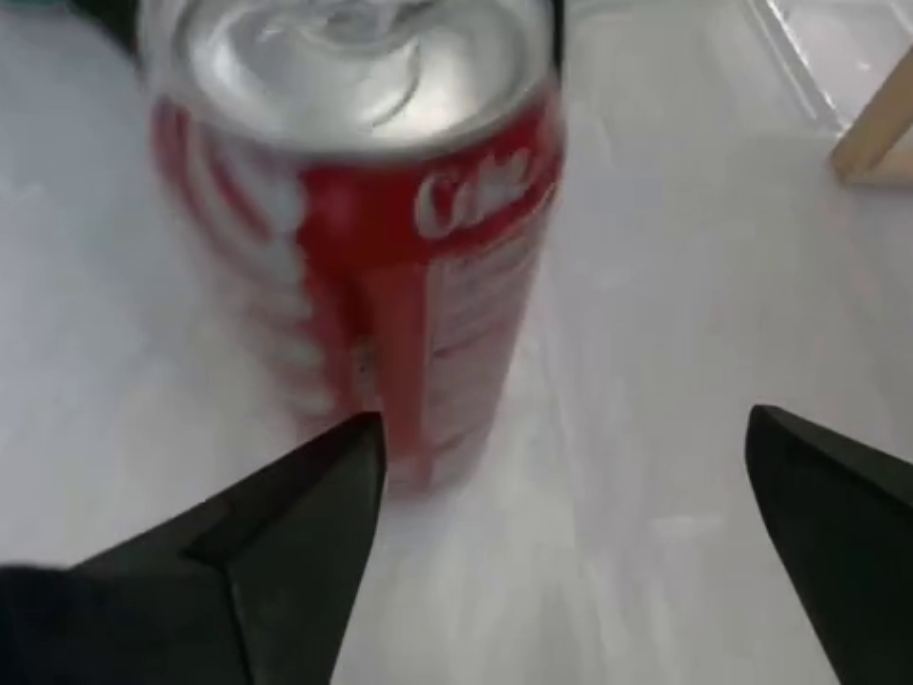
The off-center distance of the red canned beverage from the gripper centerline is 30 mm left.
In the gripper's frame, the red canned beverage sits relative to its pointing line, up or down, at 50 mm up.
